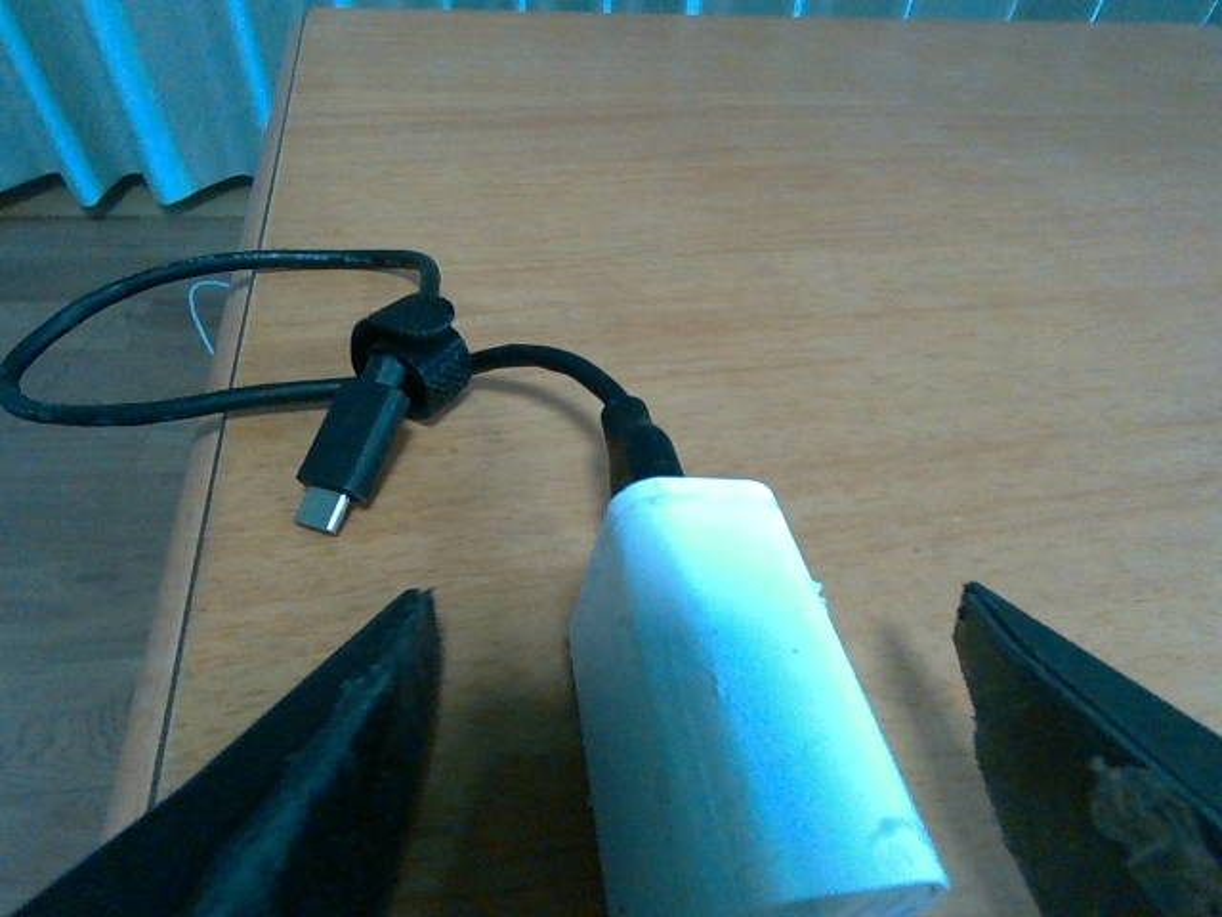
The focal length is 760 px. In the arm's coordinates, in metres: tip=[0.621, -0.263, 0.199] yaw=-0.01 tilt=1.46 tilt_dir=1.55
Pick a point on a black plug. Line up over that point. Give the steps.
Black plug: at (348, 461)
Where the gripper would land: (687, 607)
Gap right in the picture ≈ -0.053 m
Gap up in the picture ≈ 0.032 m
Picture right, in the arm's axes = (cos(yaw), sin(yaw)) = (cos(-0.01), sin(-0.01)) = (1.000, -0.010)
Picture up, in the arm's axes = (-sin(yaw), cos(yaw)) = (0.010, 1.000)
Move = gap right × picture right + gap up × picture up = -0.053 × (1.000, -0.010) + 0.032 × (0.010, 1.000) = (-0.053, 0.033) m
New position = tip + move = (0.621, -0.263) + (-0.053, 0.033) = (0.568, -0.230) m
Length of the move = √((-0.053)² + 0.033²) = 0.062 m
Lined up before moving (within 0.02 m)? 0.062 ≥ 0.02, so no
